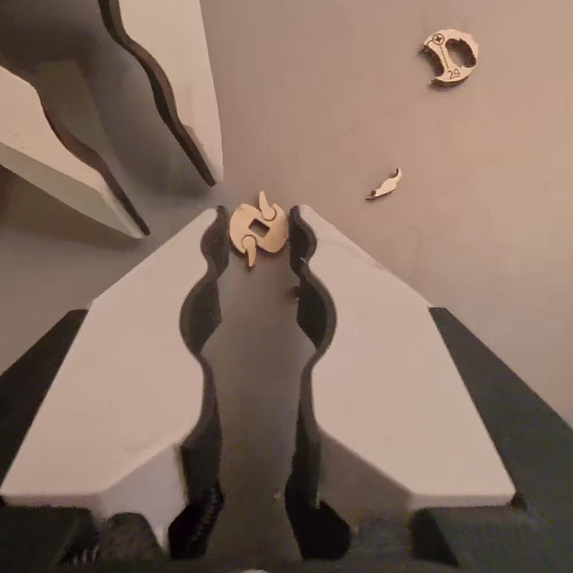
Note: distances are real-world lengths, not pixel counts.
direct distance pixel (x=486, y=288)–pixel (x=244, y=11):
11.9 cm
pixel (x=486, y=288) depth value:
15.5 cm
pixel (x=141, y=37) camera depth:
11.0 cm
lens-to-pixel (x=52, y=47) distance:
15.7 cm
pixel (x=244, y=11) depth estimate:
16.1 cm
measured distance pixel (x=209, y=41) to pixel (x=52, y=47):
5.2 cm
est. distance pixel (x=141, y=37) to pixel (x=485, y=297):
12.0 cm
pixel (x=485, y=297) z-depth:
15.5 cm
